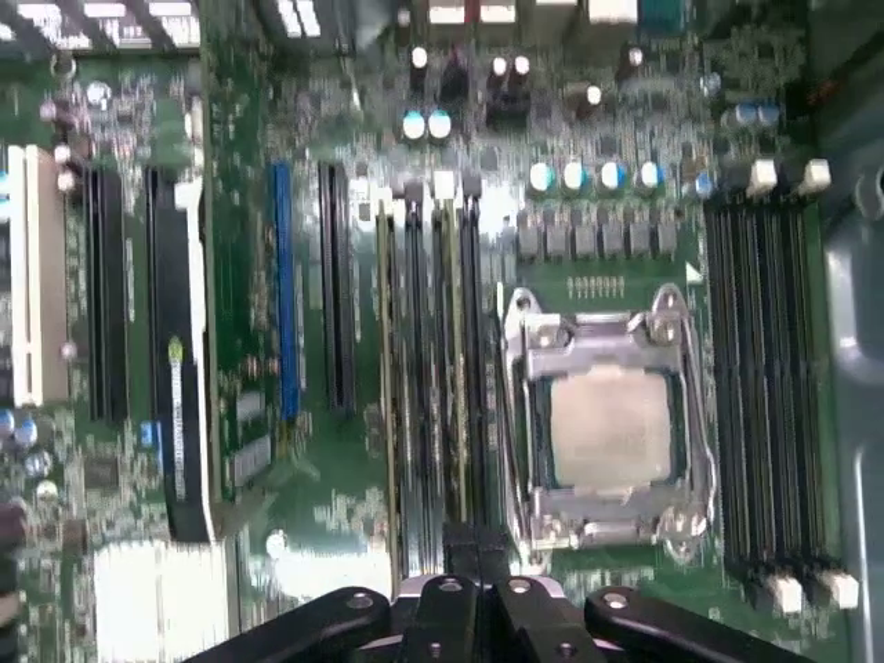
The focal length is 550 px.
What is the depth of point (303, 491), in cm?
19.7
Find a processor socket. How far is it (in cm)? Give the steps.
Pixel: (609, 428)
Edge pixels: (605, 314), (611, 543)
Span in pixels = √((611 − 605)² + (543 − 314)²) = 229 px
Physical span ≈ 8.4 cm
Distance from the camera = focal length × physical span / span in pixels = 550 × 8.4 / 229 = 20.2 cm
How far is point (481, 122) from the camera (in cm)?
20.4
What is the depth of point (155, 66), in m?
0.199
